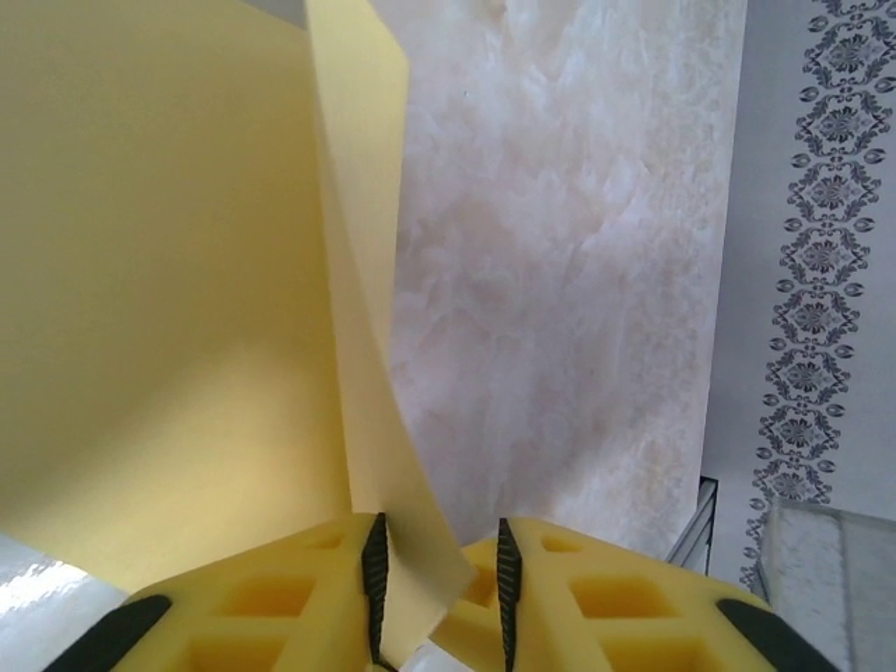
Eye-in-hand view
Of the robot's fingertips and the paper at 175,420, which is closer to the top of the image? the paper at 175,420
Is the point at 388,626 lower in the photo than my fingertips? yes
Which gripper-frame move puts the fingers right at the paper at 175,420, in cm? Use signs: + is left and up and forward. [5.7, 0.5, 2.8]
